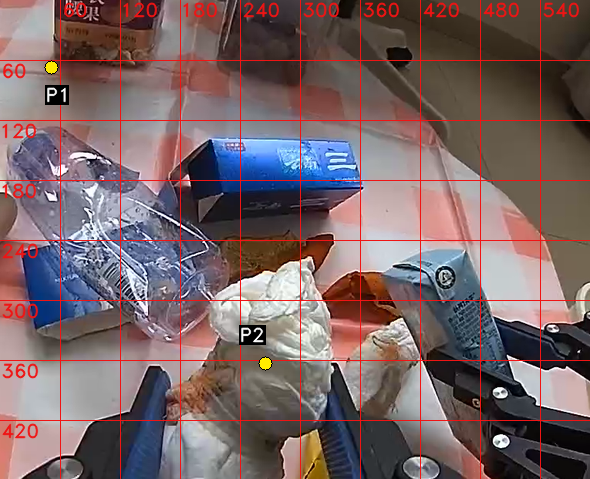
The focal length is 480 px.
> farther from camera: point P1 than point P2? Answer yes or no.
Yes.
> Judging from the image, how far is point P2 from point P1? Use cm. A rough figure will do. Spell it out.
Thirty-eight centimetres.
